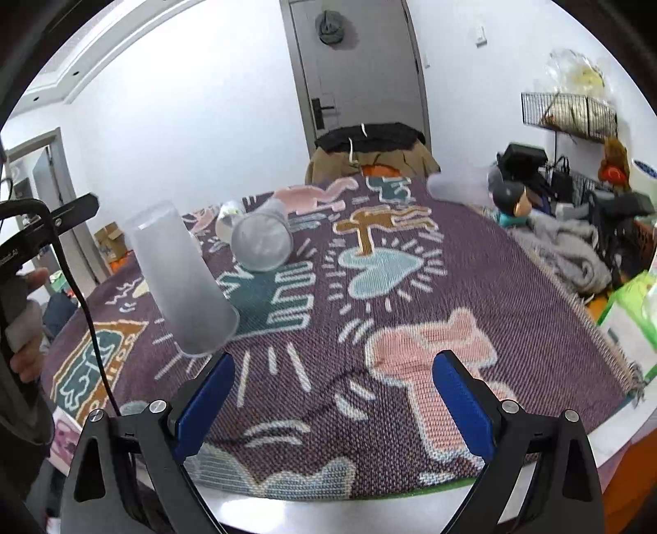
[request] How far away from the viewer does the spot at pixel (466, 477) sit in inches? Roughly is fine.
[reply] 4 inches
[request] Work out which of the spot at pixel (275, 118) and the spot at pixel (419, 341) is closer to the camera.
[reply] the spot at pixel (419, 341)
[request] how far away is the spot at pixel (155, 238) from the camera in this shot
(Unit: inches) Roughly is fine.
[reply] 7 inches
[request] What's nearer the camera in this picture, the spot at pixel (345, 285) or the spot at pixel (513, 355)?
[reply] the spot at pixel (513, 355)
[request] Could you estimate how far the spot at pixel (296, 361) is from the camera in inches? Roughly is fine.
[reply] 8 inches
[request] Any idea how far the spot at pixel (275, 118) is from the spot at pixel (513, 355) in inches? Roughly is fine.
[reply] 73 inches
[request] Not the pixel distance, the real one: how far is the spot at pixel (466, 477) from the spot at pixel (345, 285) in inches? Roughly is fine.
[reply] 9 inches
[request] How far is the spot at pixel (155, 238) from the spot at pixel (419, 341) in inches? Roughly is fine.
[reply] 10 inches
